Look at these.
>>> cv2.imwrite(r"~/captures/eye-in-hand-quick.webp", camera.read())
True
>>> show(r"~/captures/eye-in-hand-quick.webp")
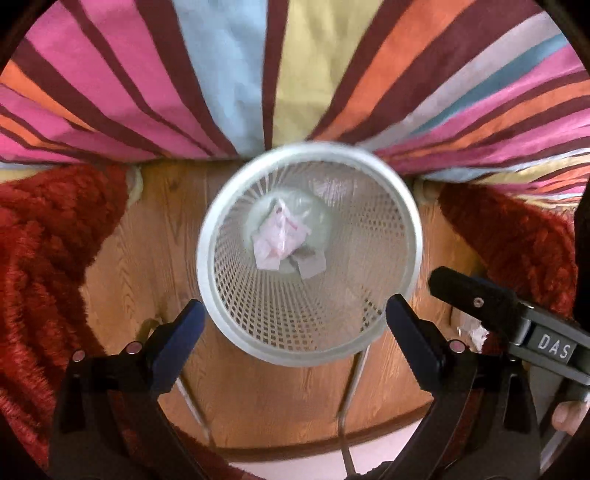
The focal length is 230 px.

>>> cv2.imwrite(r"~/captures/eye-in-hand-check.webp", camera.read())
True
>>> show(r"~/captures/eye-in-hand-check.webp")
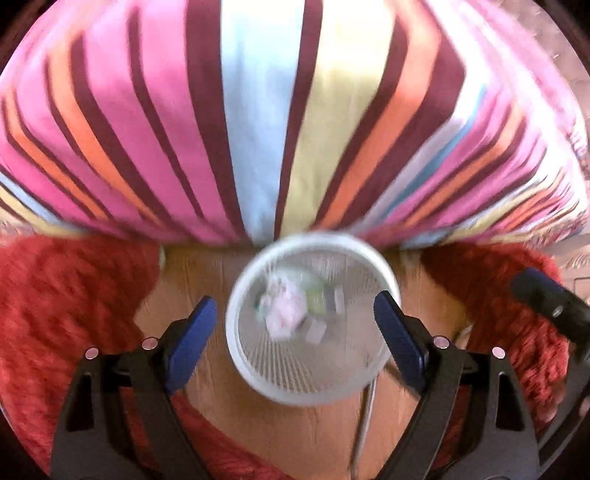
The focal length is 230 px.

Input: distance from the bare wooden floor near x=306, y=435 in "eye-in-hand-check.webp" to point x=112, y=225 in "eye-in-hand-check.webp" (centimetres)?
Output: 64.3 centimetres
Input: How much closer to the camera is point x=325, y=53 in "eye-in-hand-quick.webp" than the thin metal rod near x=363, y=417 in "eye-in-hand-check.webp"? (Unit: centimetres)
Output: 40.2 centimetres
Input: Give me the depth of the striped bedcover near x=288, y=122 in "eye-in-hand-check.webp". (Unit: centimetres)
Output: 9.8 centimetres
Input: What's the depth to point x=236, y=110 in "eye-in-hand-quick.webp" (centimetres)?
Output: 10.8 centimetres
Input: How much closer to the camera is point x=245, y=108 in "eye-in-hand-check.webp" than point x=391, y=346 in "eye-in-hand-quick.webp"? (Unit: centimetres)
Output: 45.8 centimetres
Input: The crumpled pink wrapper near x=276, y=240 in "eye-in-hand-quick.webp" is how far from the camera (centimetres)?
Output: 38.6 centimetres
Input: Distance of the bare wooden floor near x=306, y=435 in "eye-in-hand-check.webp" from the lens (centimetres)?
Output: 44.6 centimetres
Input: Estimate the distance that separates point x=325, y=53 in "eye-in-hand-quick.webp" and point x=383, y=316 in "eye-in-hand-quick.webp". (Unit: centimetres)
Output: 27.1 centimetres
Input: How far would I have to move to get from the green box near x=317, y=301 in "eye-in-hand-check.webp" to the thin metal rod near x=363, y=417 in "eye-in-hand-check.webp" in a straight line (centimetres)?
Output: 38.7 centimetres
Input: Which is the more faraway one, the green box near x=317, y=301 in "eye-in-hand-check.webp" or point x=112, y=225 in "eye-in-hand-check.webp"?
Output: the green box near x=317, y=301 in "eye-in-hand-check.webp"
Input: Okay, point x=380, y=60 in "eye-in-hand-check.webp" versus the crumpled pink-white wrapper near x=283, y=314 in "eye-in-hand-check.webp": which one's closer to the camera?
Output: point x=380, y=60 in "eye-in-hand-check.webp"
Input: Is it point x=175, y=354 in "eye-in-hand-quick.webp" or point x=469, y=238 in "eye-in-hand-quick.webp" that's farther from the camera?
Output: point x=469, y=238 in "eye-in-hand-quick.webp"
